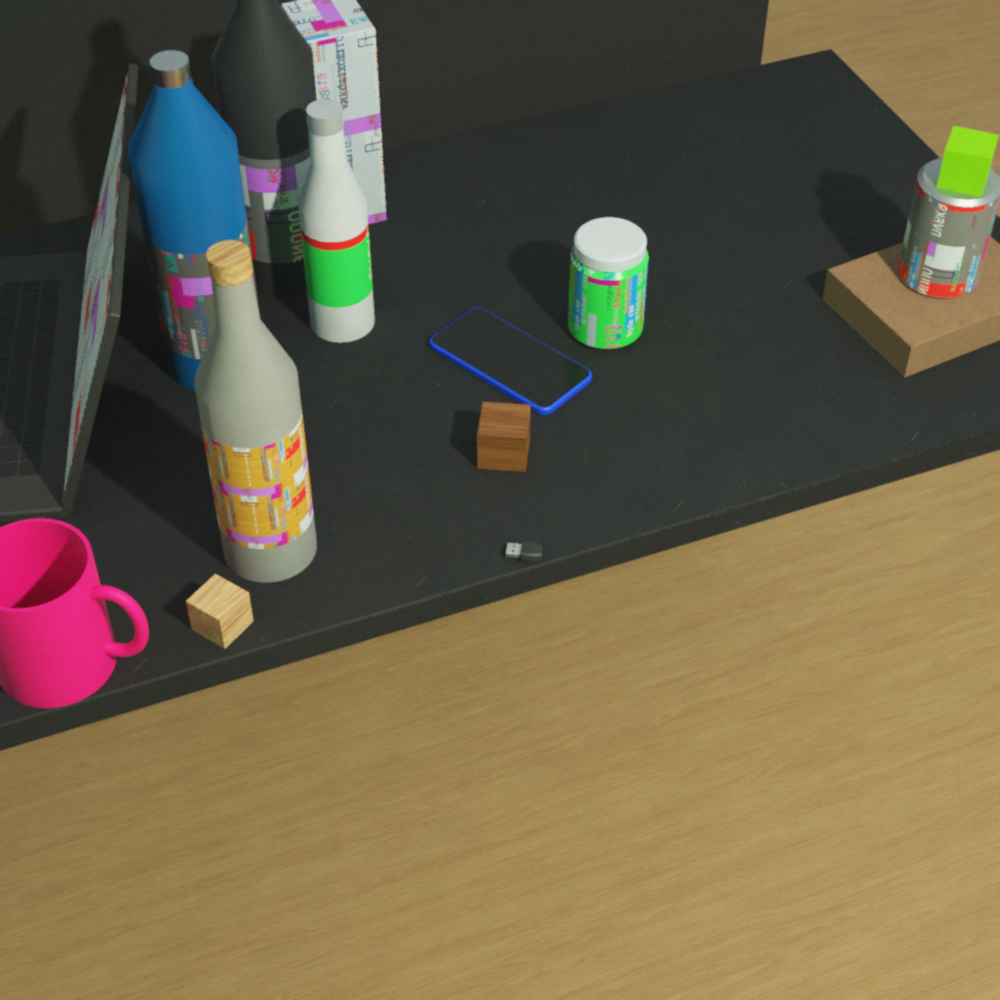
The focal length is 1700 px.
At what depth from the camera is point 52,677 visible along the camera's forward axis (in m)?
1.251

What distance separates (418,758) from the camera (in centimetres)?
228.1

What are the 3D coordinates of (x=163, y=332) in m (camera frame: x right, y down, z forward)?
(-0.297, -0.148, 1.498)

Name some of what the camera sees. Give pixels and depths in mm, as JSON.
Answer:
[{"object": "can", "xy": [947, 235], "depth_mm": 1500}, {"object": "mug", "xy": [64, 629], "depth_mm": 1223}]

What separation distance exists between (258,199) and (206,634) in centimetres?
43.5

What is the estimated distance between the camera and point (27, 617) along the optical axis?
1201 millimetres

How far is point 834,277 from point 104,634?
74.8 centimetres

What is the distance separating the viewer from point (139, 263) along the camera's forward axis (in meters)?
1.650

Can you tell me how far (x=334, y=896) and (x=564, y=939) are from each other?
294mm

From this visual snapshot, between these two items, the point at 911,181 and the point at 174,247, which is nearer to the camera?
the point at 174,247

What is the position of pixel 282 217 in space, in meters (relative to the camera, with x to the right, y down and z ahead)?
(-0.199, -0.258, 1.549)

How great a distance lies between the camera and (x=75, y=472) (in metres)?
1.375

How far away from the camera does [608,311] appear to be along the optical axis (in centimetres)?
152.2

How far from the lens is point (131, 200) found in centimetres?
190.8

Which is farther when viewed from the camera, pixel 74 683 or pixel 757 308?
pixel 757 308

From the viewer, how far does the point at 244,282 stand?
1.179 m

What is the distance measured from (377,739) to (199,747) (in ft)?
0.789

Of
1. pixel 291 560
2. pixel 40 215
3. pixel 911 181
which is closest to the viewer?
pixel 291 560
